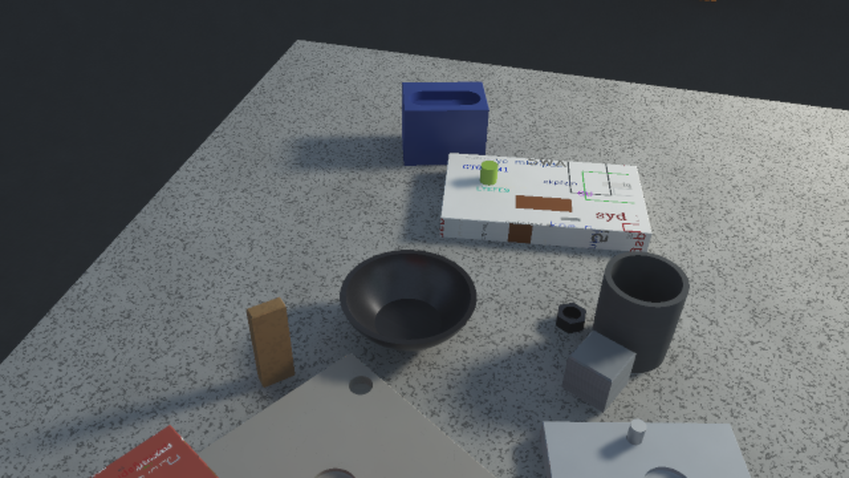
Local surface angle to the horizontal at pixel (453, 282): 59°
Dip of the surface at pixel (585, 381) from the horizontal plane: 90°
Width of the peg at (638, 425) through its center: 0.4 inches
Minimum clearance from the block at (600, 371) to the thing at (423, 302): 2.6 inches
